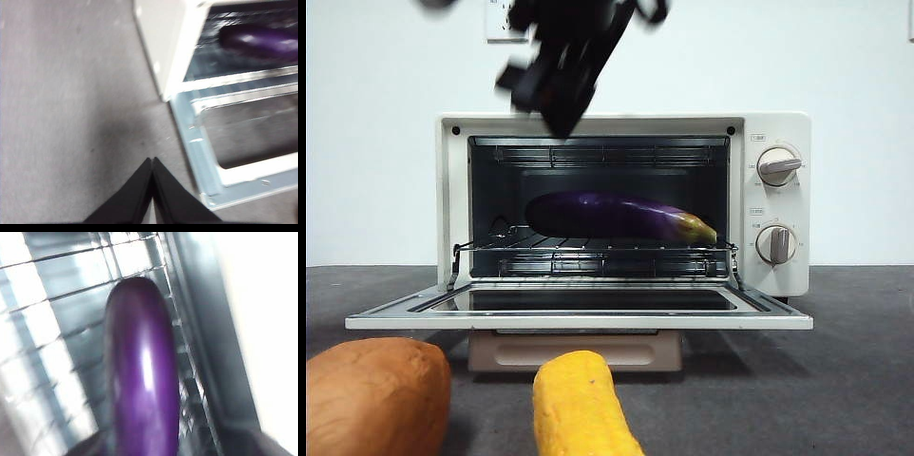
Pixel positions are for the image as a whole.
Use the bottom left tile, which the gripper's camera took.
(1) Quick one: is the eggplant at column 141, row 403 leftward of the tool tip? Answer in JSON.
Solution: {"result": true}
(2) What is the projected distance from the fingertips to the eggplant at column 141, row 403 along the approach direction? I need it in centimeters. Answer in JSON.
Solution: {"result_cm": 8.8}
